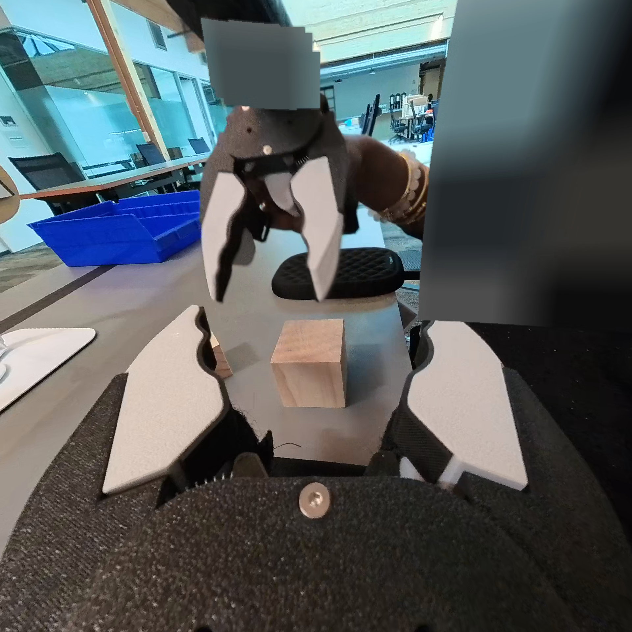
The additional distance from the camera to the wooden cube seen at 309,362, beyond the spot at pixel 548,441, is 121 mm.
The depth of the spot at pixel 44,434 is 226 mm.
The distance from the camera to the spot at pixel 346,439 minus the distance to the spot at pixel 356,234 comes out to -345 mm.
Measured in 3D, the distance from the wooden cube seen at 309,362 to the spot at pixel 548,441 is 135 mm.
